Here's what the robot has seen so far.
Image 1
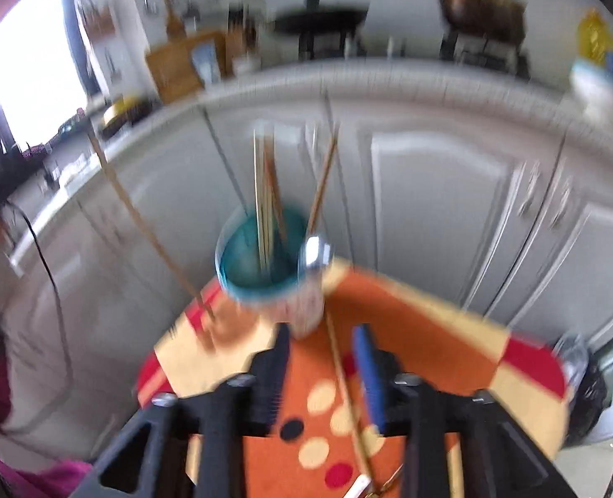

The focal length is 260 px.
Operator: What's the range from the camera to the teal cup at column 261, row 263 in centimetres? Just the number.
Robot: 32.4
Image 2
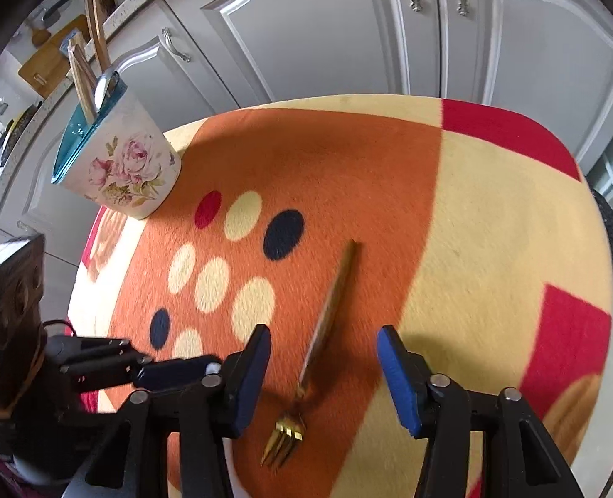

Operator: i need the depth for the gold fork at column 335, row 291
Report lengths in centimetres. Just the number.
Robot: 14.1
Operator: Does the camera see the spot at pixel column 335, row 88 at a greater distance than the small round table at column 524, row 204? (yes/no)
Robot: yes
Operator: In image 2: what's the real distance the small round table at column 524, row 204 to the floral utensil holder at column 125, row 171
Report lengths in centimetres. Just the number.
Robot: 31.3
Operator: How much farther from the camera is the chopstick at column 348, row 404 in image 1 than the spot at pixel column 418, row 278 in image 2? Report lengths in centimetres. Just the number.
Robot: 12.2
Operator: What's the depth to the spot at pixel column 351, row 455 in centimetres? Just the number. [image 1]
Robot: 20.9
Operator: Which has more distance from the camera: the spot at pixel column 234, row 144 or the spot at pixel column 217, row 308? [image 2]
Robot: spot at pixel column 234, row 144
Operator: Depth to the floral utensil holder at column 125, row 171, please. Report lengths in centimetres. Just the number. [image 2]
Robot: 18.2
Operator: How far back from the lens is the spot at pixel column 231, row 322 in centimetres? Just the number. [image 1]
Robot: 37.0
